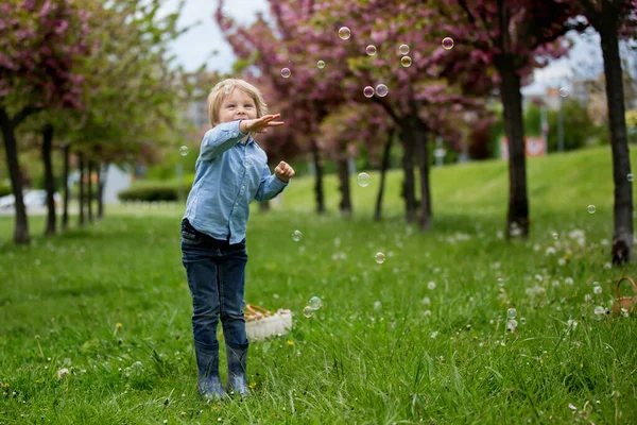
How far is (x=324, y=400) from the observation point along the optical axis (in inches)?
132

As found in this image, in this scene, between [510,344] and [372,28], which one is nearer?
[510,344]

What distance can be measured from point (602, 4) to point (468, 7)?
355 cm

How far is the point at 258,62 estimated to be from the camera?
21859 millimetres

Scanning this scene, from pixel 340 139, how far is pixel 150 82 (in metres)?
9.79

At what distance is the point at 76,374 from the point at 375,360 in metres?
2.05

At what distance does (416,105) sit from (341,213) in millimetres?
12242

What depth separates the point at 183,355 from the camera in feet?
15.5

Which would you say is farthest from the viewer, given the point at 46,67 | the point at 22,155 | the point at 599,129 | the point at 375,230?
the point at 22,155

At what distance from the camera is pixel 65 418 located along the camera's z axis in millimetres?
3512

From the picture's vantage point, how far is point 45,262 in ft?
34.5

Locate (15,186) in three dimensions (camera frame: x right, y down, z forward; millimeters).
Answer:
(-6505, -558, 14133)

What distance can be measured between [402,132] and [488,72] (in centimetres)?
532

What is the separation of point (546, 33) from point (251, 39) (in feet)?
47.6

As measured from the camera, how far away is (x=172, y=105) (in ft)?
53.8

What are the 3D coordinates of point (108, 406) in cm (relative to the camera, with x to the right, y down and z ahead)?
(-117, 108, 367)

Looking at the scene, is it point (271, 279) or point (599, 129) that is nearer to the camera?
point (271, 279)

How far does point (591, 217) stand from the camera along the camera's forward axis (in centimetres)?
1758

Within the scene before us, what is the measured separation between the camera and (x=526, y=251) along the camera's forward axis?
889 centimetres

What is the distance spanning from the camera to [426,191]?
14719mm

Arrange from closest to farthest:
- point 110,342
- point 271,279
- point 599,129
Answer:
point 110,342 → point 271,279 → point 599,129

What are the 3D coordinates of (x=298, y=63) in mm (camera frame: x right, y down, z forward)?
(-564, -4283, 18906)

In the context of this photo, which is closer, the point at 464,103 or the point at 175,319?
the point at 175,319
